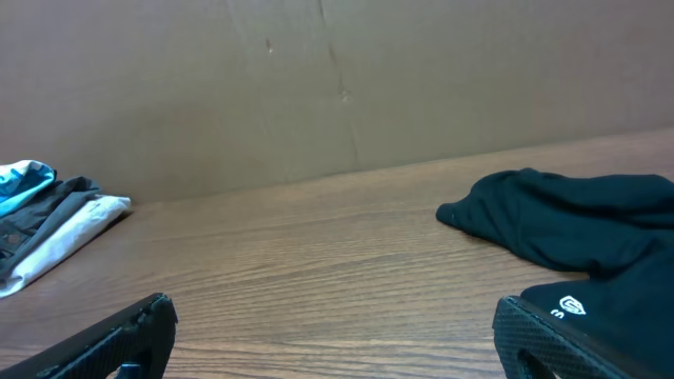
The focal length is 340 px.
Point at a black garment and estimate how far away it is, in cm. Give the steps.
Location: (34, 221)
Endpoints: (22, 206), (49, 235)
Apparent span = √((49 - 22)² + (235 - 206)²) = 40 px
Actual span ≈ 6.3 cm
Depth = focal length × actual span / apparent span = 340 × 6.3 / 40 = 53.5 cm
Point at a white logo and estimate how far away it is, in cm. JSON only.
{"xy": [572, 305], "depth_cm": 26.7}
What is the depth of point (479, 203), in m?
0.409
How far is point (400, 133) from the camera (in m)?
0.605
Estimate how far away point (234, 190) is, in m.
0.712
